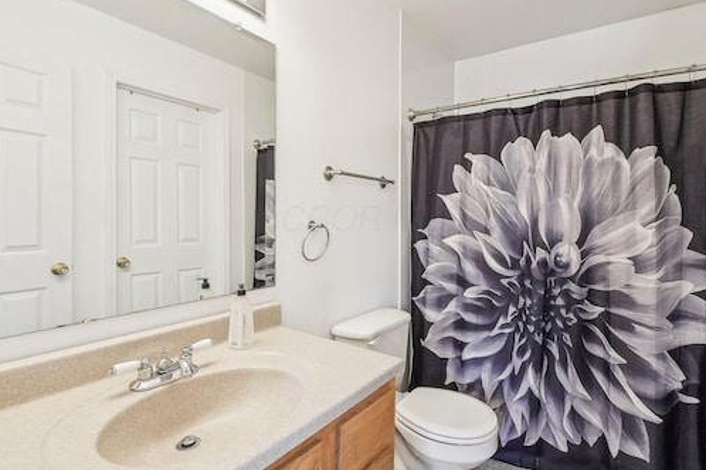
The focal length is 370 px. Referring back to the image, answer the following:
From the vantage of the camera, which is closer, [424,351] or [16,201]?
[16,201]

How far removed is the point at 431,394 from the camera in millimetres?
1738

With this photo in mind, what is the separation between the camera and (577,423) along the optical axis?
5.49 feet

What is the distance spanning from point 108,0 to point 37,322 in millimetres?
816

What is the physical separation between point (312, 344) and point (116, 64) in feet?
3.16

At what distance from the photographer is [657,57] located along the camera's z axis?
196 centimetres

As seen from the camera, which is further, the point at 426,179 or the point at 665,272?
the point at 426,179

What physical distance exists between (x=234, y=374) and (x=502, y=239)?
4.29ft

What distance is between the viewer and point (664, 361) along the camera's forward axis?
1450 mm

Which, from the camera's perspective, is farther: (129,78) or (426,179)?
(426,179)

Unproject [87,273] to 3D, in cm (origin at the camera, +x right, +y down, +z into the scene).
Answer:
(-66, 9, 96)

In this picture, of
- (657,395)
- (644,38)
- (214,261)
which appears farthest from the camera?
(644,38)

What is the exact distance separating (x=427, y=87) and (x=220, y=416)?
2103mm

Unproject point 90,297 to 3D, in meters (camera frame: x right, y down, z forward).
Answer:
(-0.65, 0.15, 0.97)

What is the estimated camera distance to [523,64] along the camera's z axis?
237 cm

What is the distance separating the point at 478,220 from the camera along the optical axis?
71.6 inches

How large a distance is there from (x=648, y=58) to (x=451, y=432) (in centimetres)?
226

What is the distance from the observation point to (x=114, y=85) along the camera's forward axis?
0.99 meters

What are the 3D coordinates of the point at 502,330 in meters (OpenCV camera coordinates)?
(0.73, 0.46, 1.79)

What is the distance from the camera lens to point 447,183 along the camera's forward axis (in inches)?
75.8

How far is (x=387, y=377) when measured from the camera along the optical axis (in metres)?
1.02

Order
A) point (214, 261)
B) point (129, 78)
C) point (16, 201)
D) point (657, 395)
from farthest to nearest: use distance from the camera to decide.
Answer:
point (657, 395)
point (214, 261)
point (129, 78)
point (16, 201)

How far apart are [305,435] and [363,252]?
116cm
